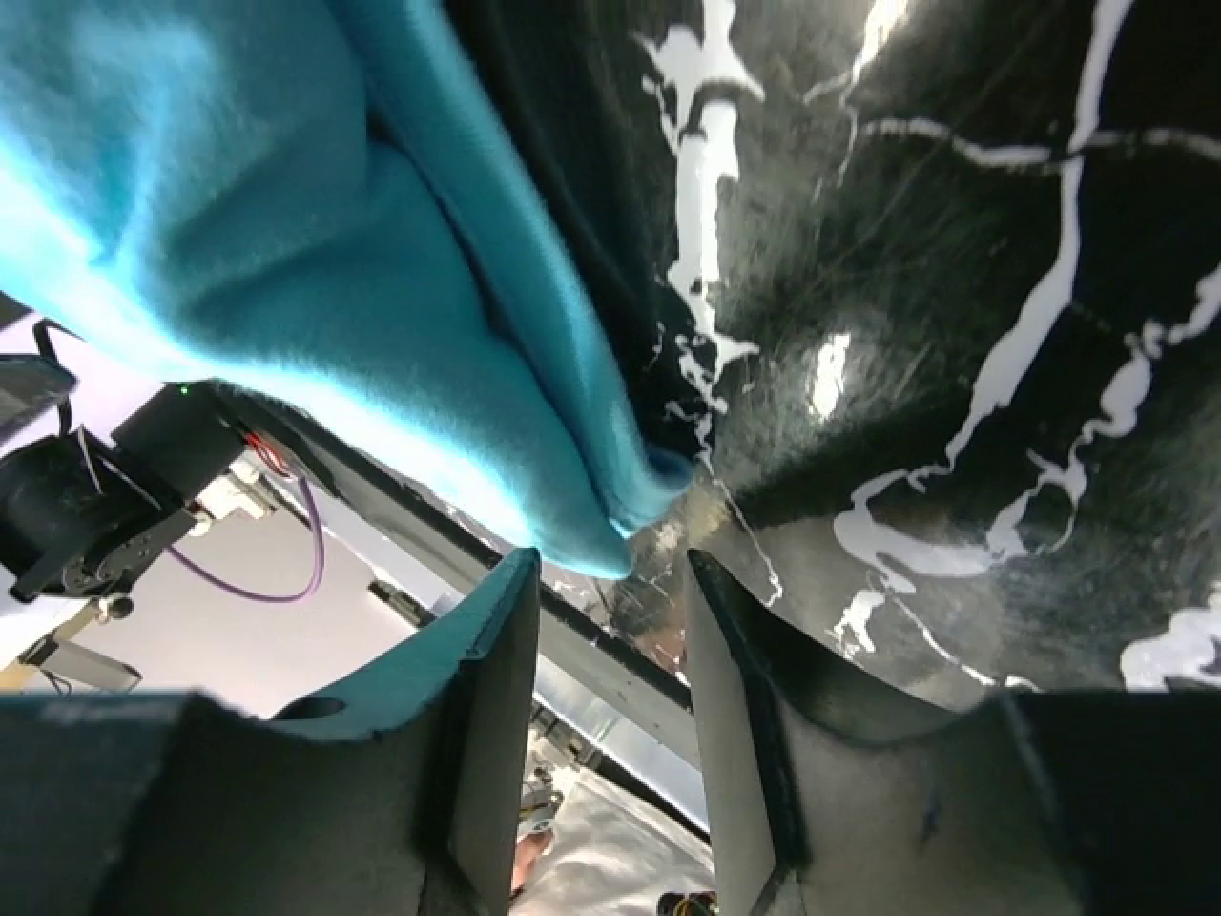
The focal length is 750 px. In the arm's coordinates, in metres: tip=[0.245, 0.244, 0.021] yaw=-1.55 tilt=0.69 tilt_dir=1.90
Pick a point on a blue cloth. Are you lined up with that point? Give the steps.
Blue cloth: pixel (205, 214)
Spot straight below the gripper: (613, 558)
Offset right in the picture ≈ -0.038 m
Offset up in the picture ≈ 0.084 m
Picture right, in the arm's axes = (cos(yaw), sin(yaw)) = (cos(-1.55), sin(-1.55)) = (0.021, -1.000)
Picture up, in the arm's axes = (-sin(yaw), cos(yaw)) = (1.000, 0.021)
Move = offset right · picture right + offset up · picture up = -0.038 · (0.021, -1.000) + 0.084 · (1.000, 0.021) = (0.083, 0.040) m
New position = tip + move = (0.245, 0.244) + (0.083, 0.040) = (0.328, 0.284) m
Distance to move = √(0.083² + 0.040²) = 0.092 m
Lined up (within 0.02 m)? 0.092 ≥ 0.02, so no
